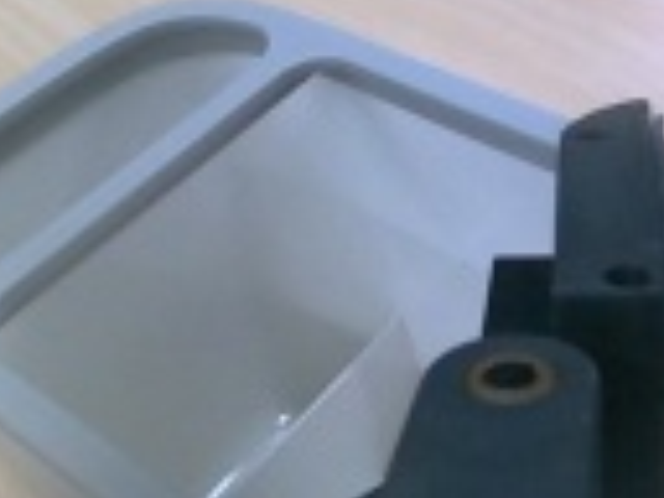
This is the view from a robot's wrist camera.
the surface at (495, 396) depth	7 cm
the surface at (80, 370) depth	19 cm
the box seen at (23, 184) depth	20 cm
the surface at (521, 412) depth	7 cm
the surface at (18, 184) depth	20 cm
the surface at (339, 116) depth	20 cm
